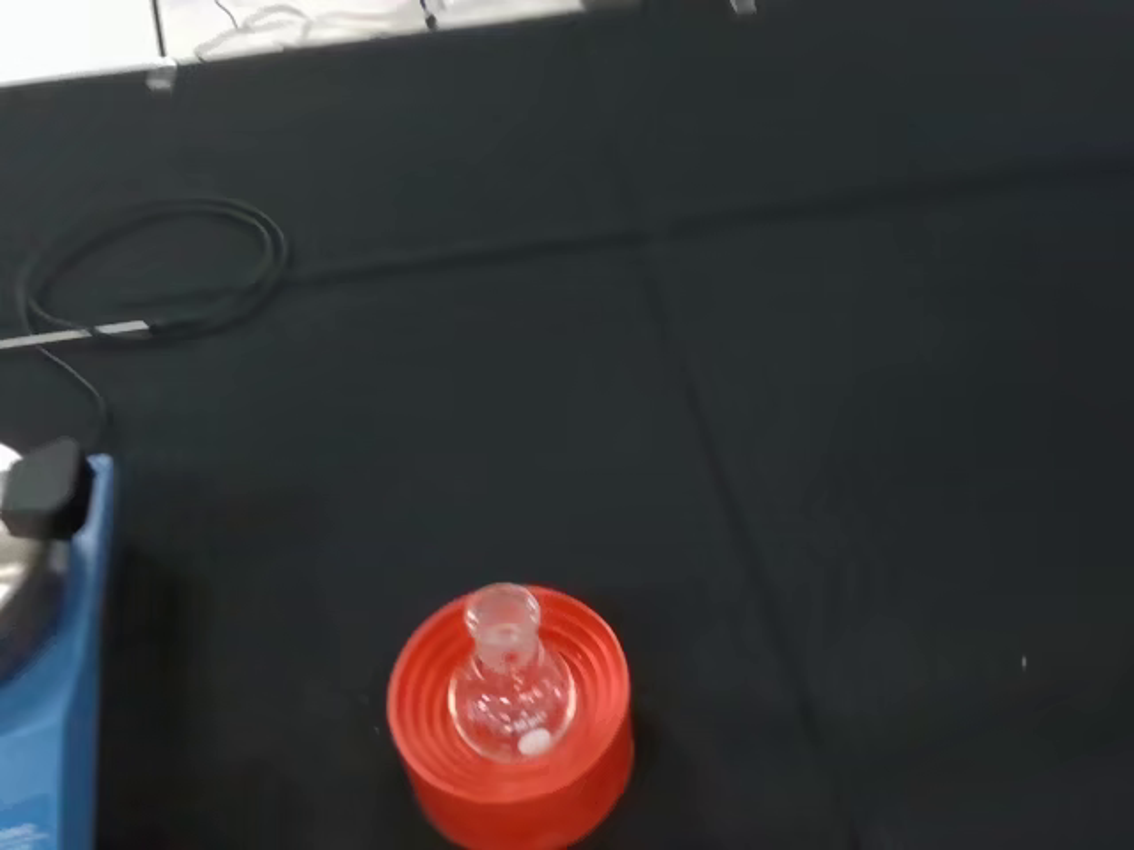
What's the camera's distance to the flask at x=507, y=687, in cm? 40.6
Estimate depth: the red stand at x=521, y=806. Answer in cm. 39.2
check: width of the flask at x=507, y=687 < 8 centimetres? Yes.
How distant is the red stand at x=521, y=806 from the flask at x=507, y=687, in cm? 4.2
